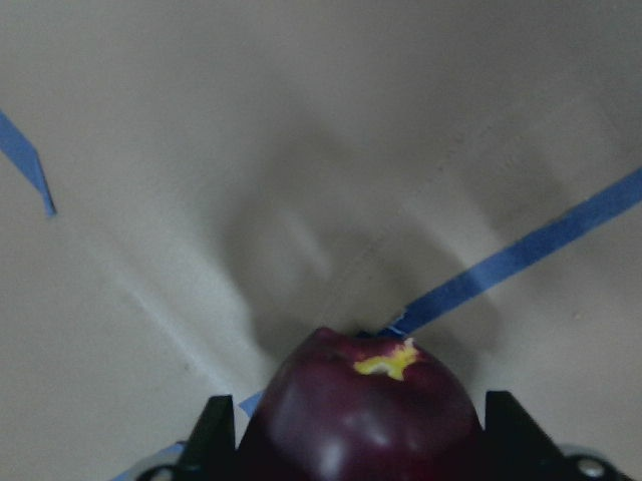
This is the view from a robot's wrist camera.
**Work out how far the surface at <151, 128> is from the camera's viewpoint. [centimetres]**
14.4 cm.

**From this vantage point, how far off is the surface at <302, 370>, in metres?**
0.128 m.

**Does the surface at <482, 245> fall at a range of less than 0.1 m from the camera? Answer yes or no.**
No.

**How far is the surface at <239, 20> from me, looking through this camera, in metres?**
0.131 m.

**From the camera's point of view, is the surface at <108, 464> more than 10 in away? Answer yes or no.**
No.

